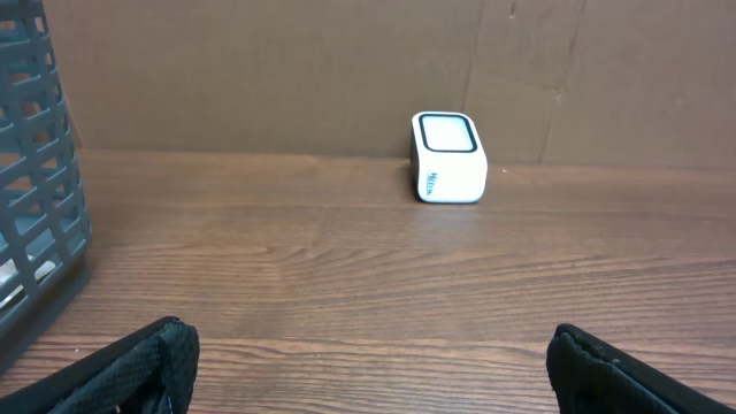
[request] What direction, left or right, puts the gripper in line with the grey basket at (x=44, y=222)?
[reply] left
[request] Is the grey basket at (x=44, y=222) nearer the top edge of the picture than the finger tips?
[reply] yes
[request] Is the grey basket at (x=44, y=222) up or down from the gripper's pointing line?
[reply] down
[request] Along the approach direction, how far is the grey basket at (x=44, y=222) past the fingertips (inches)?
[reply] 6.4 inches
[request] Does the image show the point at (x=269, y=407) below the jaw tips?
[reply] yes
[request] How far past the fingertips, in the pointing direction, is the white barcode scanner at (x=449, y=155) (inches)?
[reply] 15.1 inches
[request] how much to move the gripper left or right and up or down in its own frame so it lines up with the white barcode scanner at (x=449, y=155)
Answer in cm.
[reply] 9.9 centimeters right, 7.7 centimeters down
